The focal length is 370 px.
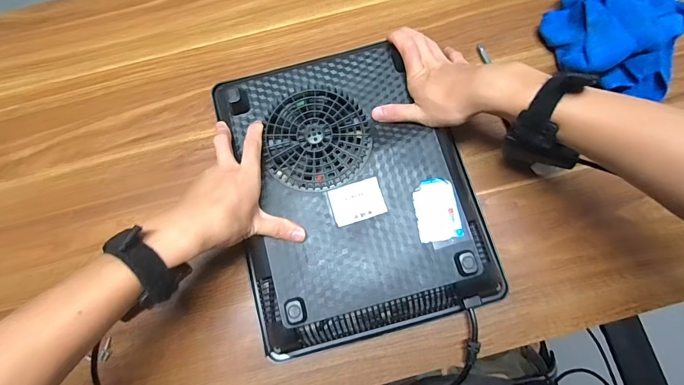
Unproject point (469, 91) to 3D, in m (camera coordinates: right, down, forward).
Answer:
(0.124, -0.098, 0.361)

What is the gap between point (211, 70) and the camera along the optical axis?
49.4cm

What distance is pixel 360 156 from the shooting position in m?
0.415

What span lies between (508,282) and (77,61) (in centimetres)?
61.1

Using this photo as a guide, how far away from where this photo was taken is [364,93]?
0.442 m

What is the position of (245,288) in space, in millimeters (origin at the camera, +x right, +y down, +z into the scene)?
(-111, 111, 429)

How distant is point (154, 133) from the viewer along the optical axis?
0.471 metres

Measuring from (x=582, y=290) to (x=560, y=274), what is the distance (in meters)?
0.028

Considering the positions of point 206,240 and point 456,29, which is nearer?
point 206,240

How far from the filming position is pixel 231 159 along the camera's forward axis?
0.386 metres

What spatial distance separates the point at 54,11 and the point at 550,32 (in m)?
0.659

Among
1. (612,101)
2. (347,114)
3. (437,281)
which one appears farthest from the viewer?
(347,114)

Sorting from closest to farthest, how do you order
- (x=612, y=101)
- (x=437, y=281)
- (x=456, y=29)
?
1. (x=612, y=101)
2. (x=437, y=281)
3. (x=456, y=29)

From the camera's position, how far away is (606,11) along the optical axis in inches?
16.40

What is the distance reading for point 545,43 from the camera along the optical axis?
486 mm

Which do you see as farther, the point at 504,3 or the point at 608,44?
the point at 504,3

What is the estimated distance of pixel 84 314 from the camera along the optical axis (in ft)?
0.799

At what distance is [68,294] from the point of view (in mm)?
247

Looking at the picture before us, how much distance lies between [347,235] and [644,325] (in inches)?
16.83

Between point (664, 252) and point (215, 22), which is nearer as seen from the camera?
point (664, 252)

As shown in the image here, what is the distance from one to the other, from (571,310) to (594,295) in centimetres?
3.2

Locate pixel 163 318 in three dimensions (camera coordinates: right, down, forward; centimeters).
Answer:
(-20.6, 14.5, 42.8)

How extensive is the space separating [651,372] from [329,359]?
1.431 ft
